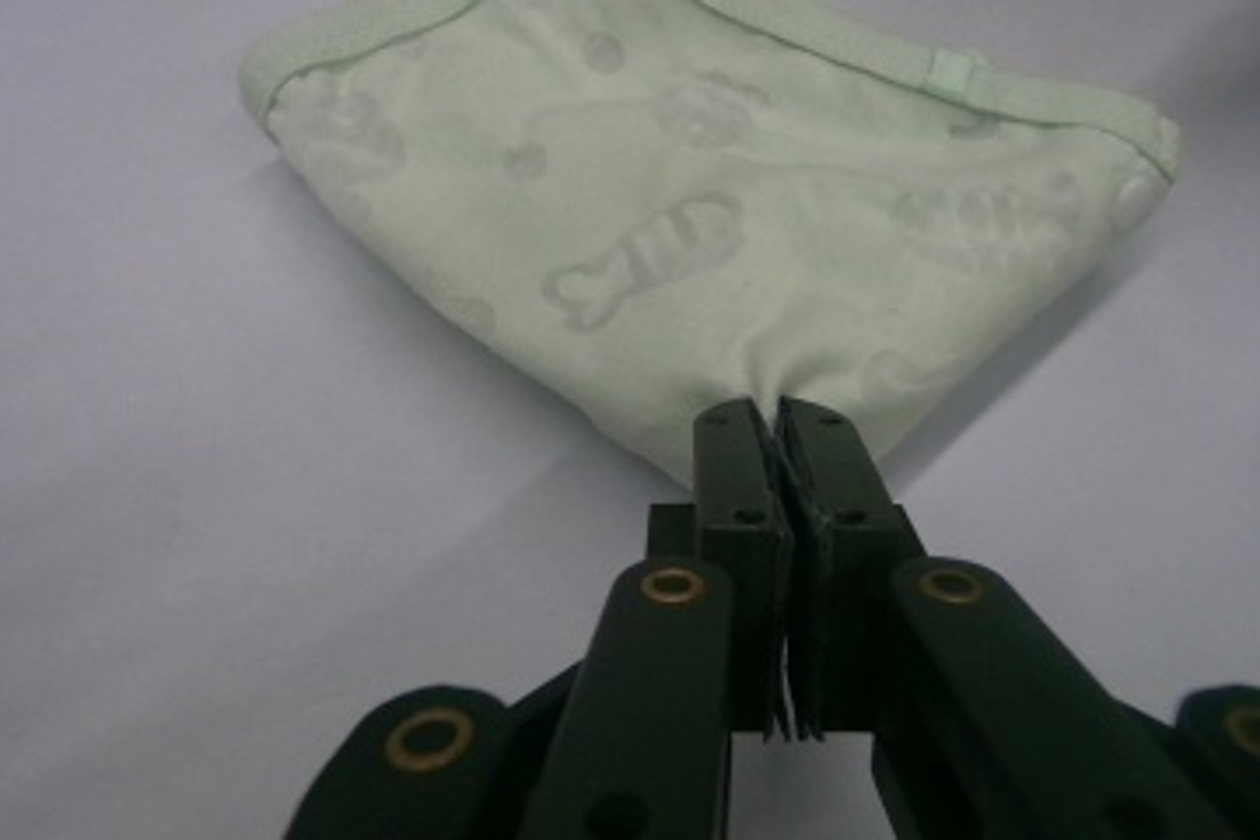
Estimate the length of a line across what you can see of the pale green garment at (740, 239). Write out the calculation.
True size ≈ 12.2 cm
Opposite edges: (362, 239), (1114, 239)
Size in the image = 1114 − 362 = 752 px
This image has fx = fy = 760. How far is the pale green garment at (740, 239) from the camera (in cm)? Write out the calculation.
Distance from the camera = focal length × true size ÷ size in the image = 760 × 12.2 ÷ 752 = 12.3 cm
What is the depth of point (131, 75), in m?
0.162
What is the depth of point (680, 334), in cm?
10.5
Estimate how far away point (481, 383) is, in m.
0.133
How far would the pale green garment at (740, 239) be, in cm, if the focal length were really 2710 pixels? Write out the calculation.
Distance from the camera = focal length × true size ÷ size in the image = 2710 × 12.2 ÷ 752 = 44.0 cm
